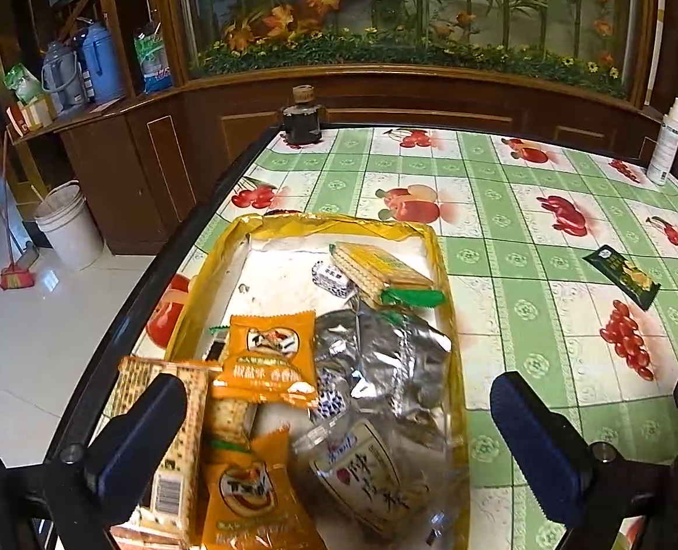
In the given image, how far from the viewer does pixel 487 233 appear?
368mm

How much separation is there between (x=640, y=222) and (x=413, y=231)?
363 mm

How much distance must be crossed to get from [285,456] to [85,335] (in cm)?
148.4

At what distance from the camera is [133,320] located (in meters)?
0.286

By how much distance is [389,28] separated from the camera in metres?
1.024

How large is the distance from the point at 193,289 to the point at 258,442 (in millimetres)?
127

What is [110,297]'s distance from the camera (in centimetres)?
138.0

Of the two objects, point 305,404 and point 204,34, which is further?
point 204,34

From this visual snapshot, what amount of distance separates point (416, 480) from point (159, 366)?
159 millimetres

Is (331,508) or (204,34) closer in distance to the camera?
(331,508)

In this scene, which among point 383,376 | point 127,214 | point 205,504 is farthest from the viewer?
point 127,214

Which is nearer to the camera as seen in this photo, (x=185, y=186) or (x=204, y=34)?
(x=204, y=34)

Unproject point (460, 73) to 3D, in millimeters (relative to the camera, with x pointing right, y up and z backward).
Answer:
(408, 671, -1023)

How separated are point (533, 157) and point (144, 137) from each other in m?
1.301

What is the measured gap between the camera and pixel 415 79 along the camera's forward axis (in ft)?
3.505

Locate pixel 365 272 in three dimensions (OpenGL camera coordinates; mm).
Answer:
(19, 2, -264)

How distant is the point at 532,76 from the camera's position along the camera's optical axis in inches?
39.86

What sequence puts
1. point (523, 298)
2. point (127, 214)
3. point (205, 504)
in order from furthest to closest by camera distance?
point (127, 214) > point (523, 298) > point (205, 504)

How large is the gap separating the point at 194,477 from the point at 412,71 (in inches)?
48.15

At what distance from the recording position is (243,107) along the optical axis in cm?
119.3

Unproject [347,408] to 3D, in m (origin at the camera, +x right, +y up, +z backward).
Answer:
(0.005, -0.078, -0.200)

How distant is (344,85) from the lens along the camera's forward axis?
110.9cm

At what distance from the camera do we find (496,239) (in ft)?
1.175
